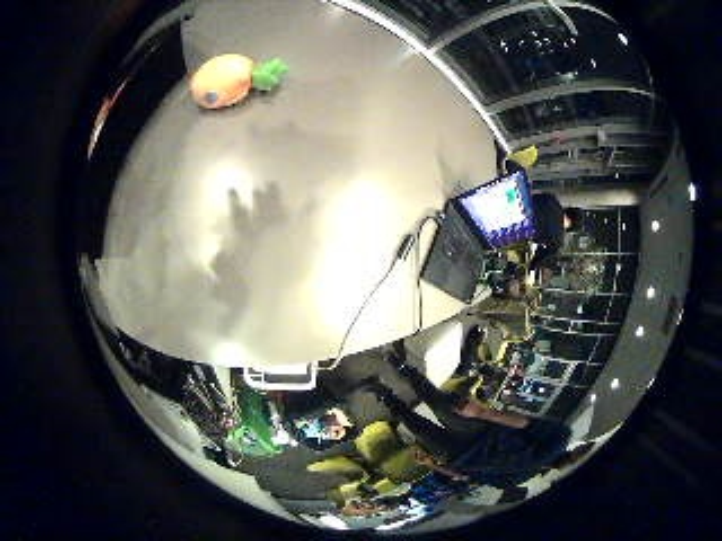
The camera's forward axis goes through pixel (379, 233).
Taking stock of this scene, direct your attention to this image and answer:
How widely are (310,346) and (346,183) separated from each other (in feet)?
1.022

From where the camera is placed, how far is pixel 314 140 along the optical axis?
0.269 metres

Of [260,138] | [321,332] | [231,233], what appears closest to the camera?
[231,233]

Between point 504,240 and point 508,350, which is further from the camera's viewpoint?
point 508,350

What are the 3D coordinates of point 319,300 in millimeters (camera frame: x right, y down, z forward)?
(-112, 131, 272)

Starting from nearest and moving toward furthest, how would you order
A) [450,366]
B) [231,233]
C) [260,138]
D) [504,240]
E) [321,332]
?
[231,233] < [260,138] < [321,332] < [504,240] < [450,366]

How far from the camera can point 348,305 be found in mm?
305

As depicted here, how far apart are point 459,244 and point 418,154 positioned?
0.304 m

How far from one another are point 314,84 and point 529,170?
421.6 centimetres

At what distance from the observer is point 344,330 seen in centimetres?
29.7

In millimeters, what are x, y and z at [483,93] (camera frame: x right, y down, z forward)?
(1473, -1937, 1796)

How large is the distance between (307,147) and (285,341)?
0.339 metres

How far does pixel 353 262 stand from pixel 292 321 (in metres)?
0.152

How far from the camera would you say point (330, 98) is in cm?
28.0

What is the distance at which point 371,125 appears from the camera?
1.111 ft

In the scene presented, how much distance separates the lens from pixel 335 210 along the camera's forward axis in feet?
0.966

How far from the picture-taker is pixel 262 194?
8.74 inches

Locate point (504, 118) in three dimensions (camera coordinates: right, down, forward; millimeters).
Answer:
(2132, -1898, 2213)

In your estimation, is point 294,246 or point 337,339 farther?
point 337,339

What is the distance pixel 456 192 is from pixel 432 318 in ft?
1.359

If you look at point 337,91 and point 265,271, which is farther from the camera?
point 337,91

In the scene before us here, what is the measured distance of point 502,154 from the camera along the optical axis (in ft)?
8.029

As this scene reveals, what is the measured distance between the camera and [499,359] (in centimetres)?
184.1
